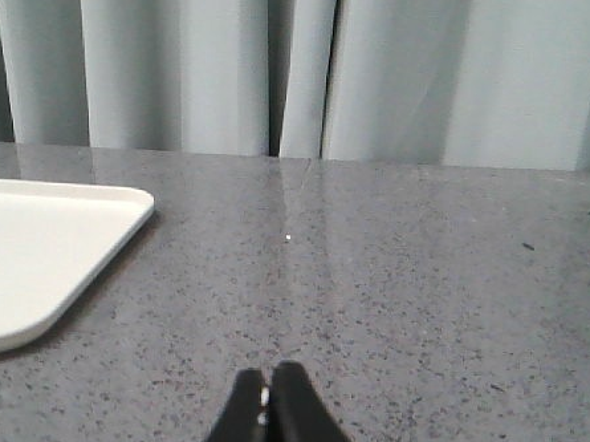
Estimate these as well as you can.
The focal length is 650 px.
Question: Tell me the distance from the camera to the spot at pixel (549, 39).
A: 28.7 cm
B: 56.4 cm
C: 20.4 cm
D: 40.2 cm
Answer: B

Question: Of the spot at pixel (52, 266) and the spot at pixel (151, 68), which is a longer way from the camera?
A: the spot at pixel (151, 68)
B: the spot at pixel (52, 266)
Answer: A

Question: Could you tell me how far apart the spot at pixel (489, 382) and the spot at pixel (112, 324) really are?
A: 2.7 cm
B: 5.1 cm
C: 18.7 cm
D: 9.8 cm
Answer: C

